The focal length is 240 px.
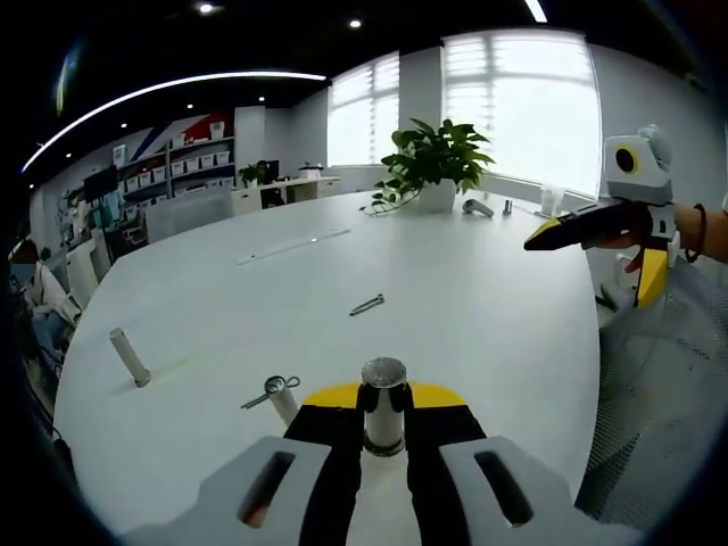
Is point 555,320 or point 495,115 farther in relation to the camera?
point 495,115

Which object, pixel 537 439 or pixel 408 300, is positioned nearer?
pixel 537 439

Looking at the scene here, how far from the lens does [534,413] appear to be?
0.148 m

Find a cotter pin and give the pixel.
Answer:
[253, 400]

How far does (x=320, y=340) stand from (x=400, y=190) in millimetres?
659

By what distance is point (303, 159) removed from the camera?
4.577 metres

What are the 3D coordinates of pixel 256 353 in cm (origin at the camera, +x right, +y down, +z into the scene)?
(-12.7, 7.8, 21.6)

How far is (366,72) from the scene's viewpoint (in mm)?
2760

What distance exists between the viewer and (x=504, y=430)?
140mm

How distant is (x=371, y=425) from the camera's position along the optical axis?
0.103m

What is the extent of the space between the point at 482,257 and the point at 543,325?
0.745 ft

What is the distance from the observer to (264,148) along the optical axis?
4.381 metres

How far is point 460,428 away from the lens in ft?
0.217

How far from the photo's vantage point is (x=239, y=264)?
1.370 feet

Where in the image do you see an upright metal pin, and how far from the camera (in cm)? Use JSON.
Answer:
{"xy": [383, 373], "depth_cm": 10.0}

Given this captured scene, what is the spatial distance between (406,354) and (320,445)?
0.566 feet

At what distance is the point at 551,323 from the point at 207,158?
18.126 ft

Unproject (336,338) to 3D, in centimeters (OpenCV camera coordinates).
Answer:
(-4.6, 6.4, 24.4)

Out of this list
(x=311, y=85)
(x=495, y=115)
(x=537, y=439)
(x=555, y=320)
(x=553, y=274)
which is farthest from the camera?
(x=311, y=85)
